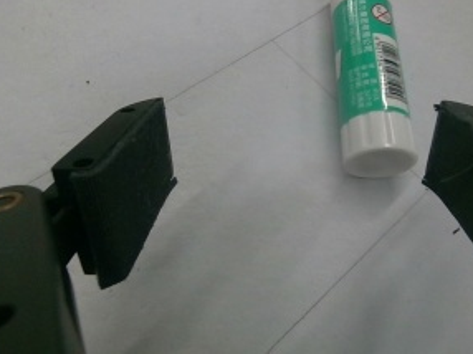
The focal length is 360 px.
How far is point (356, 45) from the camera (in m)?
0.135
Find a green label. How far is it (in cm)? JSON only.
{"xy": [371, 65], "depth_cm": 12.8}
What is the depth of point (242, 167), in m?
0.134
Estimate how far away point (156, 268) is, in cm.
11.5
